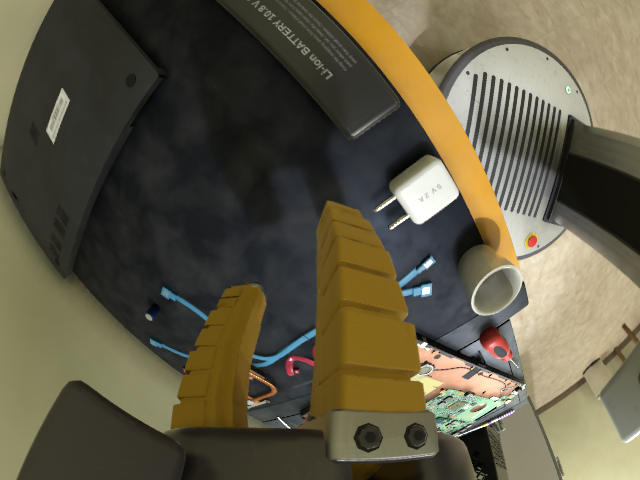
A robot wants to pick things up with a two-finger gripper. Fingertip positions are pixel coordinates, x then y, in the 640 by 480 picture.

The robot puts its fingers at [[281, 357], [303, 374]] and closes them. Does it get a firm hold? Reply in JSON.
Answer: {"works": false, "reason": "slips"}

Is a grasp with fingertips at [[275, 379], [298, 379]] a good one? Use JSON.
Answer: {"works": false, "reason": "misses"}

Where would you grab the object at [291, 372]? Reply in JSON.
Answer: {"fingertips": [[279, 366], [304, 364]]}

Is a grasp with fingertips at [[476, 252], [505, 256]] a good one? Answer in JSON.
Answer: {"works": false, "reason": "too_narrow"}

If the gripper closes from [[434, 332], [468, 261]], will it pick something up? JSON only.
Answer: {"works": false, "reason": "finger_hits_object"}

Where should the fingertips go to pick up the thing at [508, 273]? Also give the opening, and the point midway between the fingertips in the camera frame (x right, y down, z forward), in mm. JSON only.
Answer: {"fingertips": [[453, 298], [511, 245]], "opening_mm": 75, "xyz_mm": [152, 31, 207]}

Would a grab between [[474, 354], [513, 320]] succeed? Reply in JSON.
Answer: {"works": true}

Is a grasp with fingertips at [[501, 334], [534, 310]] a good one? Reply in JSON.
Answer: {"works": false, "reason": "finger_hits_object"}

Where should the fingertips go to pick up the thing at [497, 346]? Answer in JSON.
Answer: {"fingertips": [[479, 349], [507, 327]]}

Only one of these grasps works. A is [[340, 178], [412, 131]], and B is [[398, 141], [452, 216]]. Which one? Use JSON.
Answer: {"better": "B", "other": "misses"}

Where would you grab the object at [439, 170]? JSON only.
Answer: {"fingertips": [[387, 210], [452, 162]]}

